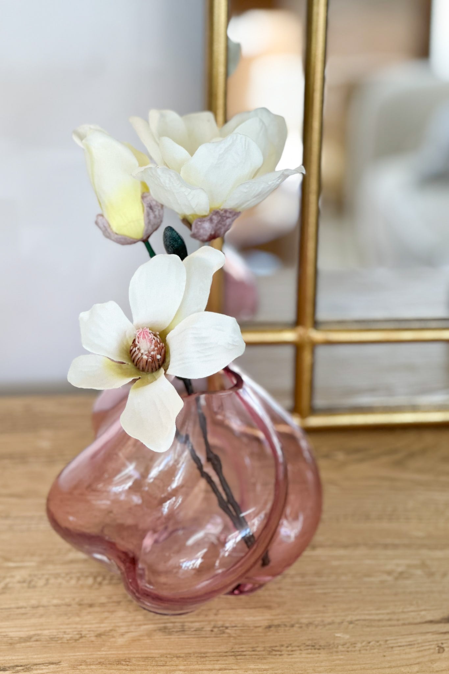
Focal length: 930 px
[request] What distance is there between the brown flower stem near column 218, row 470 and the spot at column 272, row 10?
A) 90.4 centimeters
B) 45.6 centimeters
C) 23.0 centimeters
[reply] B) 45.6 centimeters
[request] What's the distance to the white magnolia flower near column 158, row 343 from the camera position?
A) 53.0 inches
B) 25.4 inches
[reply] B) 25.4 inches
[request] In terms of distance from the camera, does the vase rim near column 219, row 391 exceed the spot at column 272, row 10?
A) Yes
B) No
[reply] B) No
